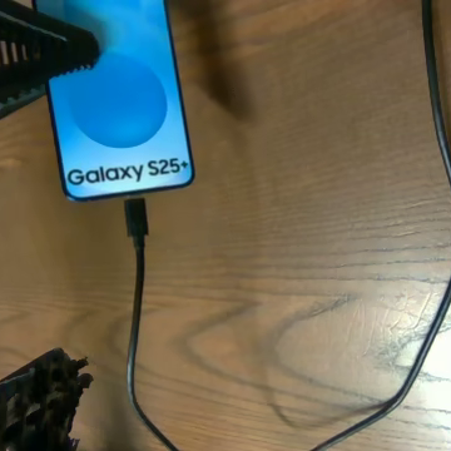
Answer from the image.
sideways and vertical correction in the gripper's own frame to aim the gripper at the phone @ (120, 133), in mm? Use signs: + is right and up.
-82, 22
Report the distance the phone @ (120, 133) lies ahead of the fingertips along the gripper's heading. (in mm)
159
